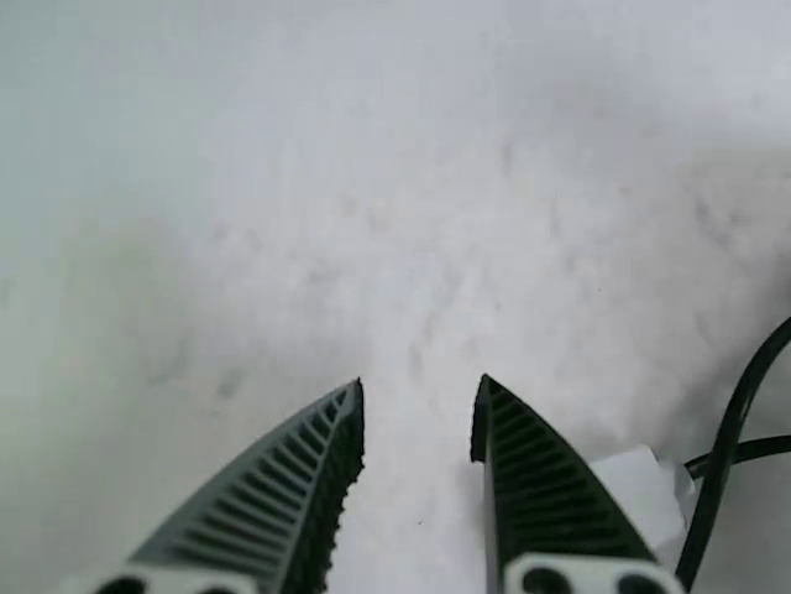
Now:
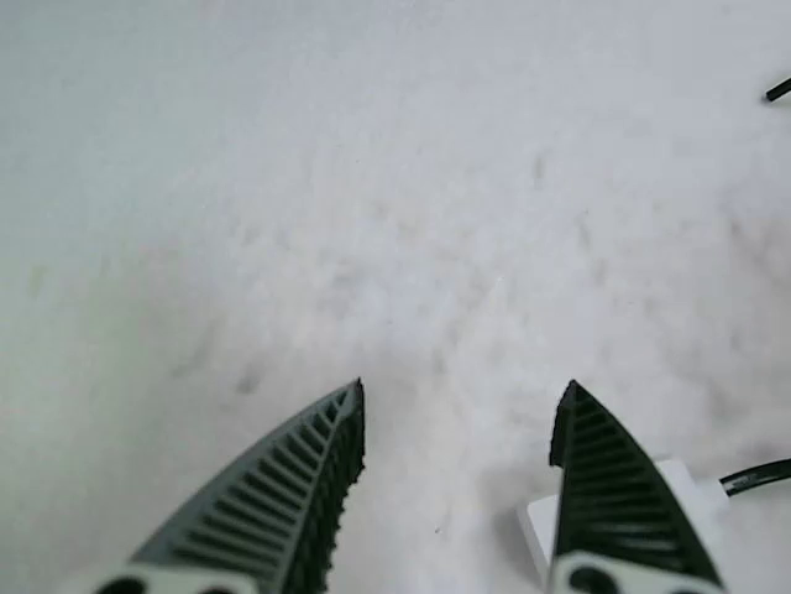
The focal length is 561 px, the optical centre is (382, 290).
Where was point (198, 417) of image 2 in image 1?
[180, 424]
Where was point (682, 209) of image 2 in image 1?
[649, 193]
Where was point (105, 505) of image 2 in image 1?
[94, 515]
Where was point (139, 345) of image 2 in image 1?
[114, 355]
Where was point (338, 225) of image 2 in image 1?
[308, 223]
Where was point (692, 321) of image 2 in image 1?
[659, 305]
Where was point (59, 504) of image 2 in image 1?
[49, 516]
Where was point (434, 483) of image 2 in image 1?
[415, 476]
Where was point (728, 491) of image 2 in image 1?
[693, 475]
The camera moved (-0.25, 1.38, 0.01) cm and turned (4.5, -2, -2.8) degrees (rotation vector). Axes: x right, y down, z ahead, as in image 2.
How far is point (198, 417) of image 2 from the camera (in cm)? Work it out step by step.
Match in image 1: (180, 424)
Lens distortion: small
Corrected for the turn = (180, 424) rotated by (-4.5, 2, 2.8) degrees = (190, 460)
Disparity in y = 460 - 417 = 43 px
Pixels from centre = 460 - 290 = 170 px
Depth = (focal length × move down - pixels from centre × move ahead) / disparity = (561 × 1.38 - 170 × 0.01) / 43 = (774.18 - 1.7) / 43 = 772.48 / 43 = 18.0 cm
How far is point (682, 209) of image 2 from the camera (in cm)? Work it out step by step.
Match in image 1: (649, 193)
Lens distortion: small
Corrected for the turn = (649, 193) rotated by (-4.5, 2, 2.8) degrees = (674, 250)
Disparity in y = 250 - 209 = 41 px
Pixels from centre = 250 - 290 = -40 px
Depth = (focal length × move down - pixels from centre × move ahead) / disparity = (561 × 1.38 - (-40) × 0.01) / 41 = (774.18 - (-0.4)) / 41 = 774.58 / 41 = 18.9 cm
